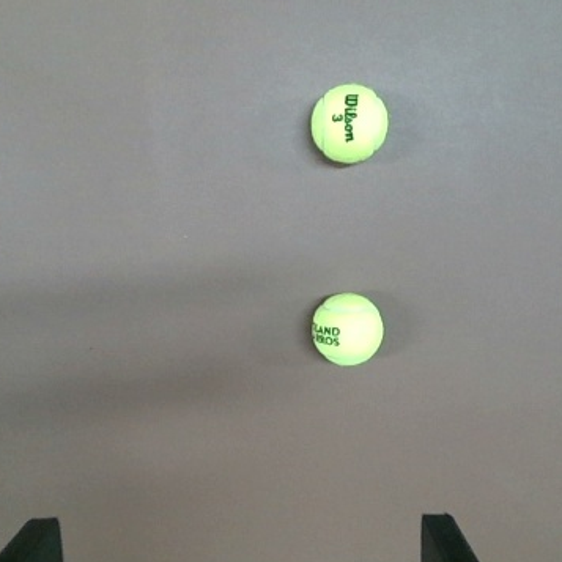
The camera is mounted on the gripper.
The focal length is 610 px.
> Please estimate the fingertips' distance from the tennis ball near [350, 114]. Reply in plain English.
That's about 16.6 inches.
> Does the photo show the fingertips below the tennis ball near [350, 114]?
Yes.
